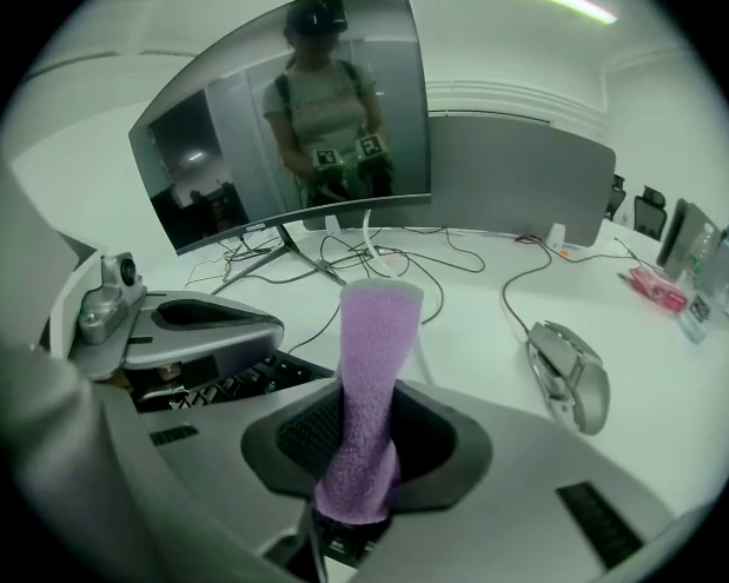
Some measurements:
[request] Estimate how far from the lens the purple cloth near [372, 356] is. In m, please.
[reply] Around 0.096 metres
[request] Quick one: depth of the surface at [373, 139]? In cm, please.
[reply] Around 20.0 centimetres
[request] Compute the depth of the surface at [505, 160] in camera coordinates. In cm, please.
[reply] Around 24.0 centimetres
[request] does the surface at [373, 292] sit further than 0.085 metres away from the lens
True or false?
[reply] True
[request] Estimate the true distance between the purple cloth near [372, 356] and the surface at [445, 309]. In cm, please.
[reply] Around 15.1 centimetres
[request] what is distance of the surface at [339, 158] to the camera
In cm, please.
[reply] Around 22.0 centimetres
